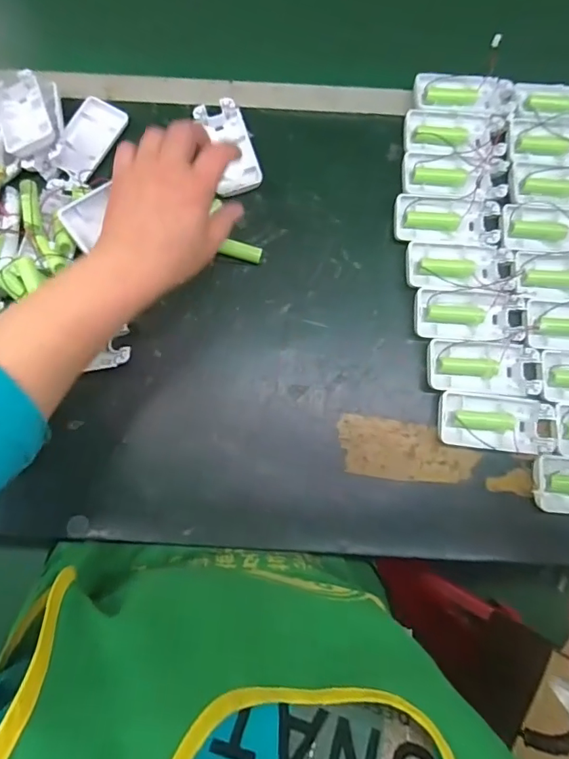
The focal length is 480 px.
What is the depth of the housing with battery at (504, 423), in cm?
41.1
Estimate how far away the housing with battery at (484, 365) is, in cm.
42.2
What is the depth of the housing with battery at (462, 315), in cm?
43.0
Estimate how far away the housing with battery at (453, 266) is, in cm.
43.9
